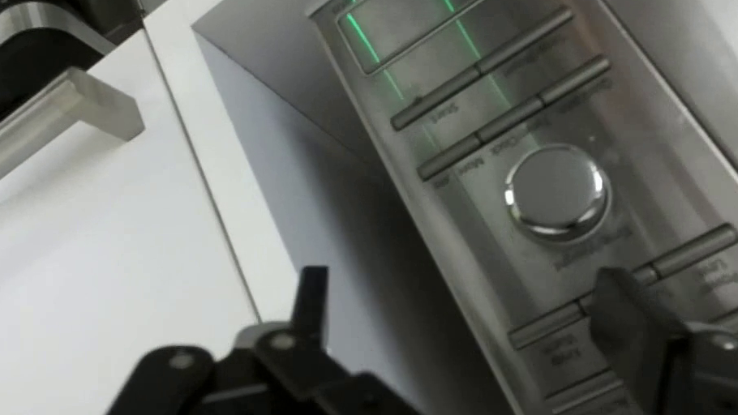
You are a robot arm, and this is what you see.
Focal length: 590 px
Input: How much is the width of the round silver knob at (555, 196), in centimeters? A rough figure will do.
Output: 3
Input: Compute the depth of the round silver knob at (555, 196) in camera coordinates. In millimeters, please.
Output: 174
